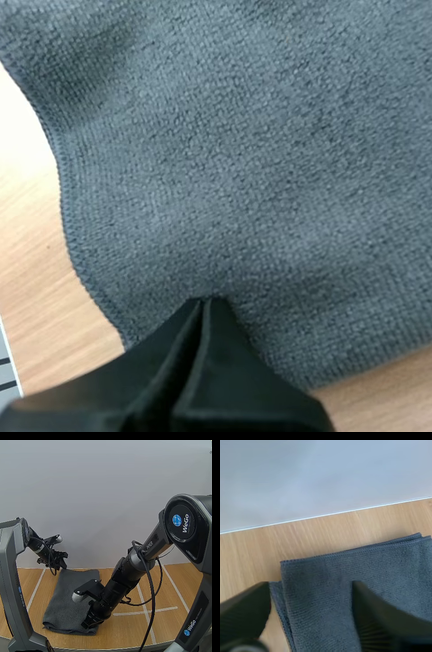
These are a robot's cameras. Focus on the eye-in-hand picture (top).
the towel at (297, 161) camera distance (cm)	11
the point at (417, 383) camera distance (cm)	10
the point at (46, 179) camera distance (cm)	16
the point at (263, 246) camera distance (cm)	10
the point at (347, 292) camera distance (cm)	10
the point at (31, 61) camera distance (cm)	13
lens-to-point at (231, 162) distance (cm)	11
